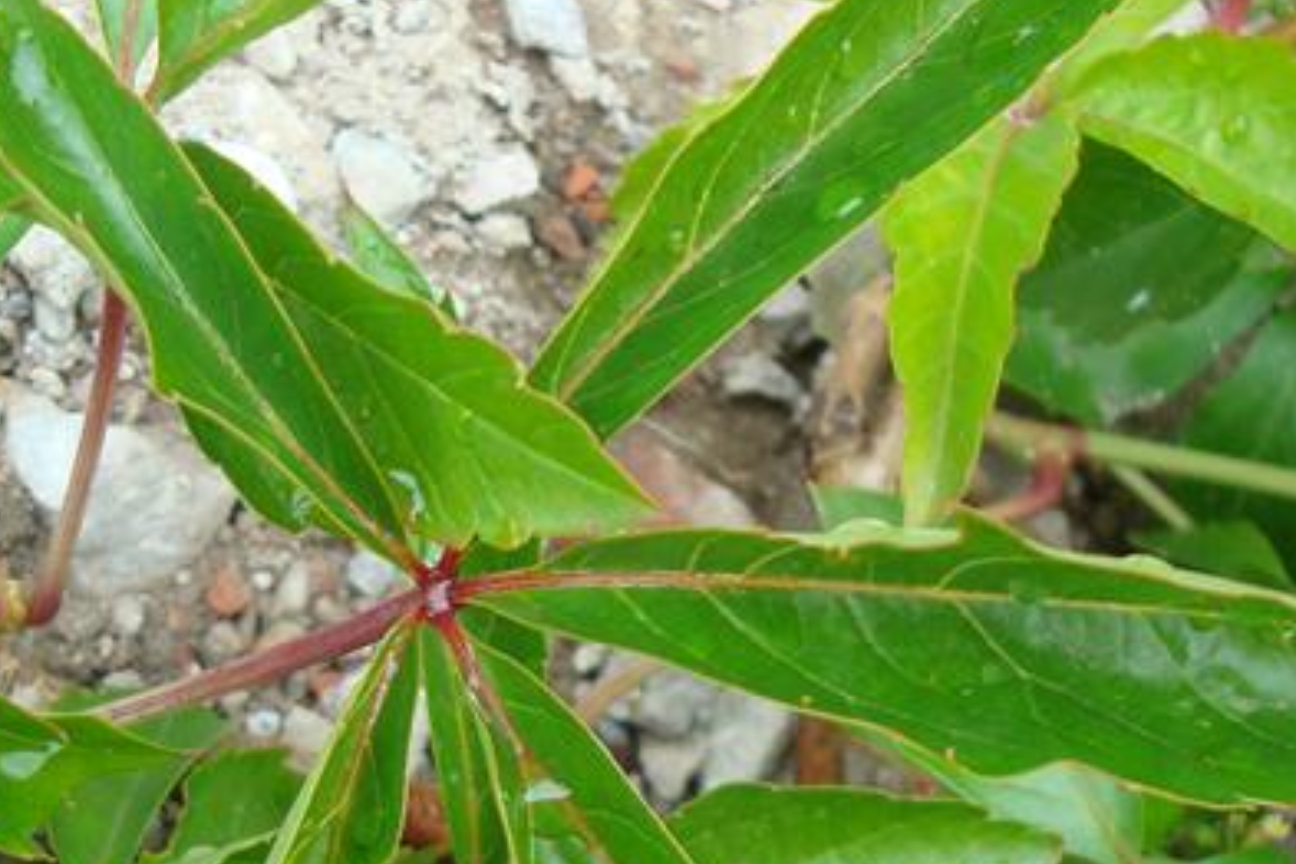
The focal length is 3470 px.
Of the vine stem located at (x=1234, y=473) and the red stem located at (x=84, y=463), the more remote from the camera is the vine stem.
In reality, the red stem located at (x=84, y=463) is 0.2 cm wide.
From where the picture was taken, the palmate leaf located at (x=1056, y=657) is about 25.5 cm away.
